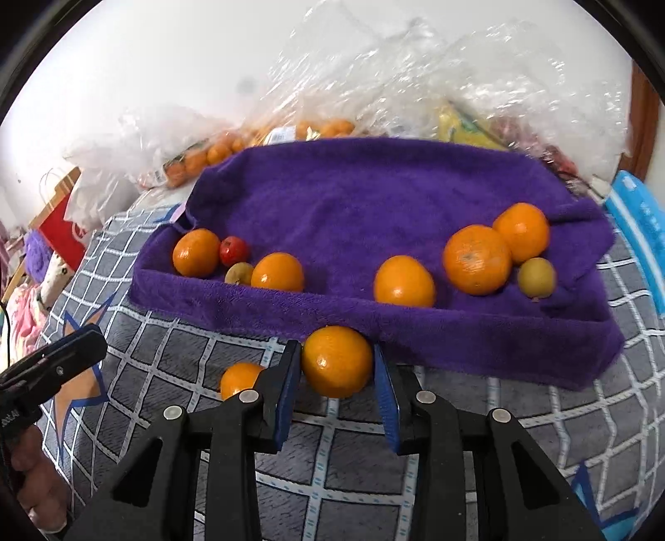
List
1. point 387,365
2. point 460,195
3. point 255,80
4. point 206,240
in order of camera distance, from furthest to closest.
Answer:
point 255,80
point 460,195
point 206,240
point 387,365

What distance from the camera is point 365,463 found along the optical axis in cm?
9.9

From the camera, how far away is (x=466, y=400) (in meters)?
0.110

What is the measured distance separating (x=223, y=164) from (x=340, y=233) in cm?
17.9

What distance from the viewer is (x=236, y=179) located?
25.2cm

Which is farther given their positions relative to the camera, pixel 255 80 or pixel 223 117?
pixel 223 117

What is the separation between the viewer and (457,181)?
220 millimetres

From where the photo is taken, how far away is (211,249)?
175mm

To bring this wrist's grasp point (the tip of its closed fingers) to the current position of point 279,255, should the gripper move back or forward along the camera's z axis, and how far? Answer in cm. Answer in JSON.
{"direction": "forward", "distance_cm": 2.1}

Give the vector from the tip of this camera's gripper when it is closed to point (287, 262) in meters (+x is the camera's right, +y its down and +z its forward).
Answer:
(-0.030, -0.049, 0.018)

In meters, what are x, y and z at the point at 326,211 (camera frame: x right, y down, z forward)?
(-0.009, -0.062, 0.213)

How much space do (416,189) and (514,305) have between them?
0.140 metres

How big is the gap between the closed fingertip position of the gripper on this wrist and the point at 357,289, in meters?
0.045

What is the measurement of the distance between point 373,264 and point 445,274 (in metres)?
0.048

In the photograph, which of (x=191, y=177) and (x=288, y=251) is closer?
(x=288, y=251)

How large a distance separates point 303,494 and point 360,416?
50 millimetres

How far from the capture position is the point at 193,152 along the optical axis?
12.20 inches

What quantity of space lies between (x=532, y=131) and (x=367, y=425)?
31.9 cm

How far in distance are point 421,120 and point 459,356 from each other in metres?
0.263

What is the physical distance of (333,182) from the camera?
0.244m

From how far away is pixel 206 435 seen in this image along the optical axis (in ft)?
0.205

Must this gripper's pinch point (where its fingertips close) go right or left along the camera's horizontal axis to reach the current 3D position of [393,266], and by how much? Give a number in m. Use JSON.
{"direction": "right", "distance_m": 0.028}

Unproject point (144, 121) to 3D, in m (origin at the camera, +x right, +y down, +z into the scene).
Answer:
(-0.248, -0.208, 0.209)

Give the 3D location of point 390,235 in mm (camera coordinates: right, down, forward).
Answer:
(39, -35, 185)

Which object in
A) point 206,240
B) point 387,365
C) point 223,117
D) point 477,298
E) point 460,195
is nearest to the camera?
point 387,365

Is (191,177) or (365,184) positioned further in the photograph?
(191,177)

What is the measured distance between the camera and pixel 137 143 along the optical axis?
0.719 feet
